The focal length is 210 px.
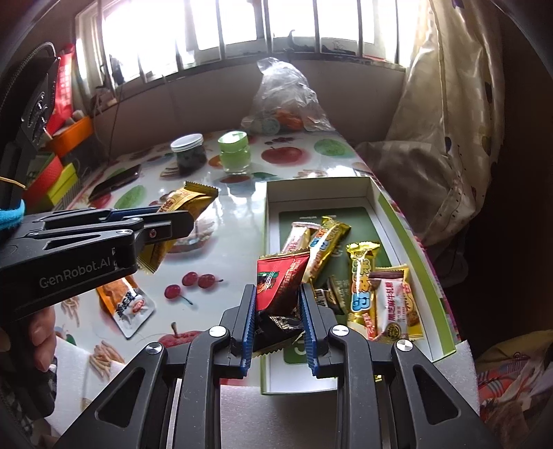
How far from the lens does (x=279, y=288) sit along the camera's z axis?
10.7cm

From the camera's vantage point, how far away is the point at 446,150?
1.232ft

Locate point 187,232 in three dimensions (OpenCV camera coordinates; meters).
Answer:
(-0.061, -0.002, 0.138)

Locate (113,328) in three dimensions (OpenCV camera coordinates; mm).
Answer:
(-186, 107, 174)

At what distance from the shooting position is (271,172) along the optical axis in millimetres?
358

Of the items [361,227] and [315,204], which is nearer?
[361,227]

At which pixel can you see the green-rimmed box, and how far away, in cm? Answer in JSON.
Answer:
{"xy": [446, 332], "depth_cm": 11.4}

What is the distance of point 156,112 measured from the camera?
0.524 m

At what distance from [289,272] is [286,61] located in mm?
626

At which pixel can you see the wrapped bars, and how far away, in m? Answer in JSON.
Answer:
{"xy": [363, 287], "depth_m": 0.165}

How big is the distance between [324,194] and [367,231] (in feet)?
0.269

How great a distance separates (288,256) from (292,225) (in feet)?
0.394

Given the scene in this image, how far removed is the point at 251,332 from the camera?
0.089m

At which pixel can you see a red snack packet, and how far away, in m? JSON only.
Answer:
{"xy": [282, 280], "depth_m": 0.111}

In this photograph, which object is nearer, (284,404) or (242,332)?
(242,332)

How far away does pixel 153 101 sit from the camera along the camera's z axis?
1.641 feet

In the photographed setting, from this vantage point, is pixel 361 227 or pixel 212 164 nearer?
pixel 361 227

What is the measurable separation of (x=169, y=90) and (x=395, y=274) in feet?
2.394

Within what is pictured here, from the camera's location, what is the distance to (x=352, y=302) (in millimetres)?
162

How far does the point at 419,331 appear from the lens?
0.448 feet
